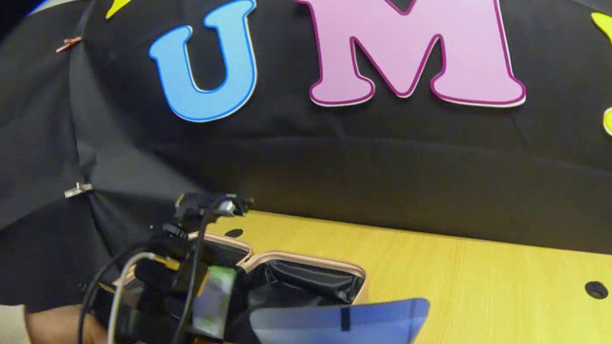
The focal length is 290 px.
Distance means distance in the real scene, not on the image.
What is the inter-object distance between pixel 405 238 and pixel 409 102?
0.33 meters

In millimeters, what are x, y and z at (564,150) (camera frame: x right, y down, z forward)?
(434, -80, 325)

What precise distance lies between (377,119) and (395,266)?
1.028ft

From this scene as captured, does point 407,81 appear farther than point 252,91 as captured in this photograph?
No

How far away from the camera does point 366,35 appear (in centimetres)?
41.2

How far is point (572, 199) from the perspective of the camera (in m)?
0.34

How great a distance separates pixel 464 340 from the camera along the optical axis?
0.27 metres

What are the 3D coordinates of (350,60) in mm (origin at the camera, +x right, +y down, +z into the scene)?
(69, -224, 444)

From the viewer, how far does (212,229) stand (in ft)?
2.63

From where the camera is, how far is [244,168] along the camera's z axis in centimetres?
67.7

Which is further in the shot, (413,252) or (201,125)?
(201,125)

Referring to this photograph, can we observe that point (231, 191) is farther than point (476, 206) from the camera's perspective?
Yes

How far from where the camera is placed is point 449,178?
1.520 ft

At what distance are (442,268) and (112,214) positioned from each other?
0.93 metres

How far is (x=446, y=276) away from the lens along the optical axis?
0.41m

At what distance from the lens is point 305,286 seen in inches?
16.97

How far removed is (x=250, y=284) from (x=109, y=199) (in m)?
0.61

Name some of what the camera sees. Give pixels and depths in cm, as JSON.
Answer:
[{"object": "wooden table", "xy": [510, 338], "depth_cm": 24.2}, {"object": "open suitcase", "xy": [302, 273], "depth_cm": 43.8}]
